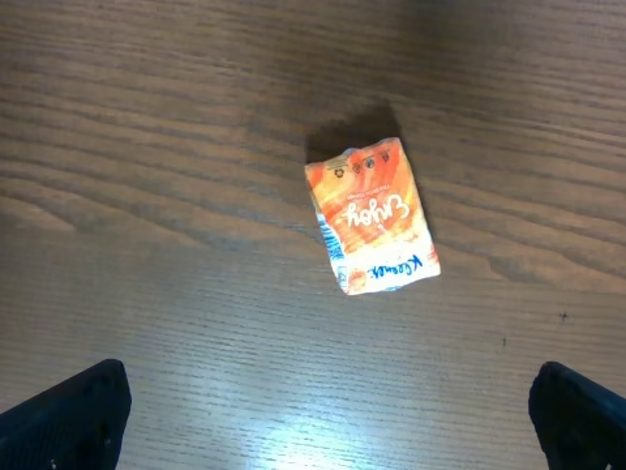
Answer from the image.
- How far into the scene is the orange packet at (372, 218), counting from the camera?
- 20.8 centimeters
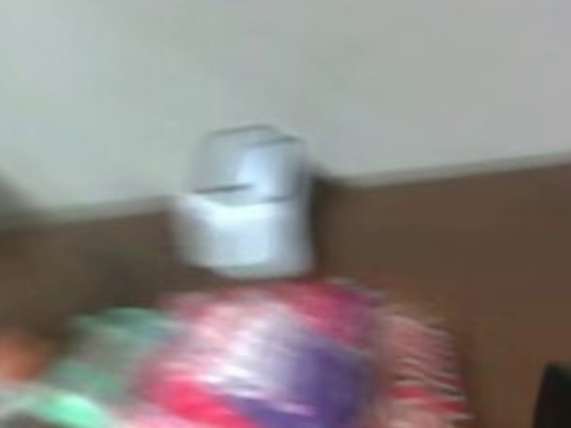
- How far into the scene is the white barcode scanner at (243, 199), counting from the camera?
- 51.2 centimeters
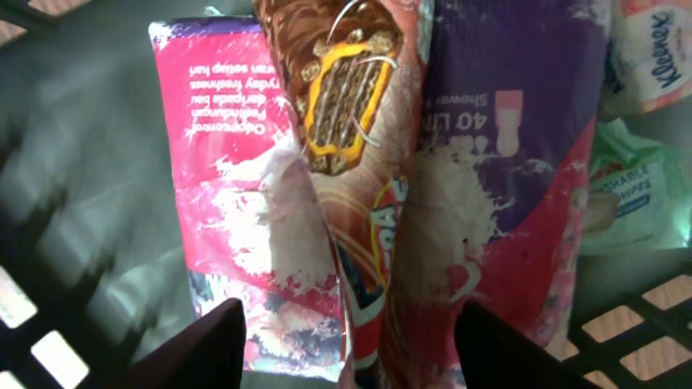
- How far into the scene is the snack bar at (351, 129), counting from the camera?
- 7.9 centimeters
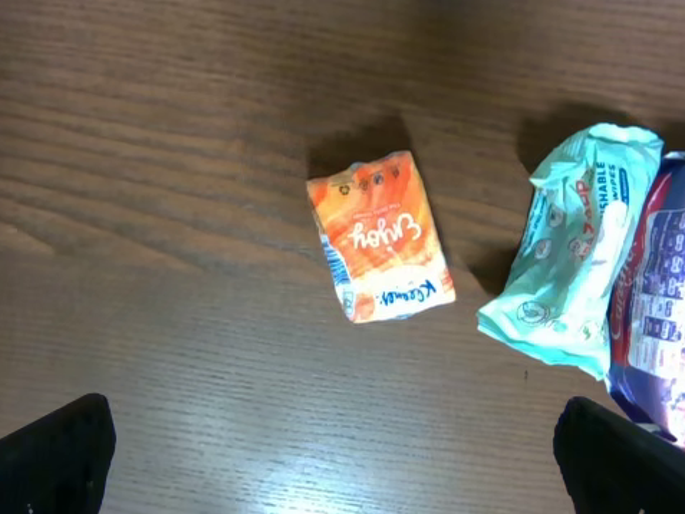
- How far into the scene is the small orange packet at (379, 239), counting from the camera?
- 20.9 centimeters
